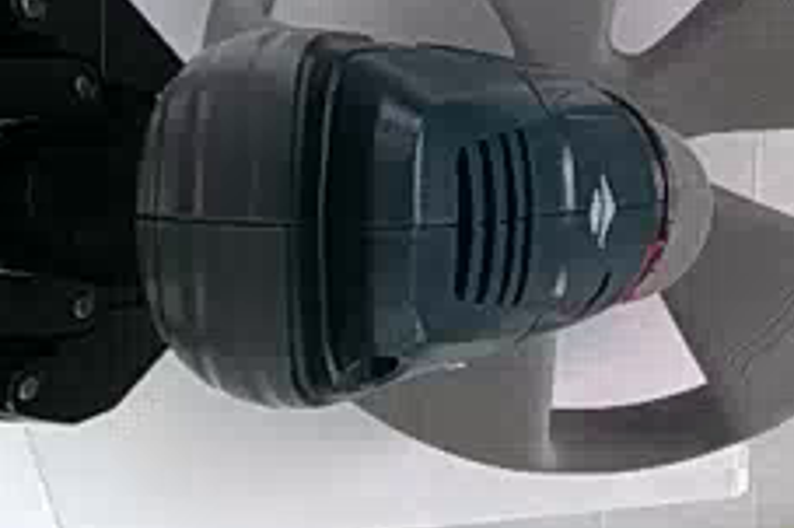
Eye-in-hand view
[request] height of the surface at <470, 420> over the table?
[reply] It's 77 mm up.
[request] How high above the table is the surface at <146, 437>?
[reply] It's 0 mm up.
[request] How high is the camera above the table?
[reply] It's 360 mm up.
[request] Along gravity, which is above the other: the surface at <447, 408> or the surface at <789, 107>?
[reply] It's the surface at <789, 107>.
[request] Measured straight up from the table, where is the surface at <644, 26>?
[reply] It's 0 mm up.
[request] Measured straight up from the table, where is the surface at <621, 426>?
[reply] Its height is 80 mm.
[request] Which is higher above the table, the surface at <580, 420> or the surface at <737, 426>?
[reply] The surface at <737, 426> is higher.
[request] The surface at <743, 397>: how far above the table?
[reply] Its height is 106 mm.
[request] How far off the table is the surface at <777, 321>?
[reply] Its height is 111 mm.
